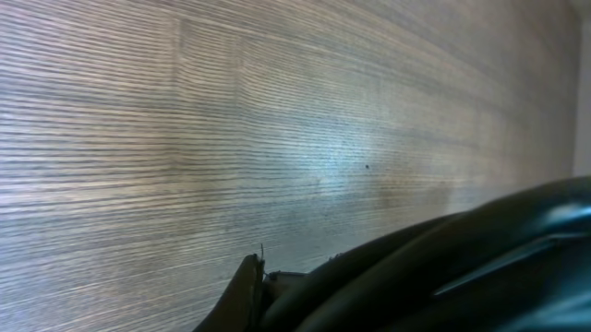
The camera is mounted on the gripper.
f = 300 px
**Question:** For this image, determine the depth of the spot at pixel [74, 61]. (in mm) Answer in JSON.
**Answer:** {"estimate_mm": 132}

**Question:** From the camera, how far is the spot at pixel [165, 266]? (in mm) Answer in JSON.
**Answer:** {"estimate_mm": 160}

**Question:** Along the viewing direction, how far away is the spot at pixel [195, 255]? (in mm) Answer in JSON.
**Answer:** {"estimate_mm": 169}

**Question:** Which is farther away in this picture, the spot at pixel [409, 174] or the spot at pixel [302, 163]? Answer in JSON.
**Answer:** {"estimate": "spot at pixel [409, 174]"}

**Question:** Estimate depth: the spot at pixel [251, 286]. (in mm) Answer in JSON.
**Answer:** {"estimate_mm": 71}

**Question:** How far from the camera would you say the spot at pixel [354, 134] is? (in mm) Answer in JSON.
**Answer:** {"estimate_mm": 245}

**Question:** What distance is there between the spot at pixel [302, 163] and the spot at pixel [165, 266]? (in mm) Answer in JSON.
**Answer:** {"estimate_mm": 107}

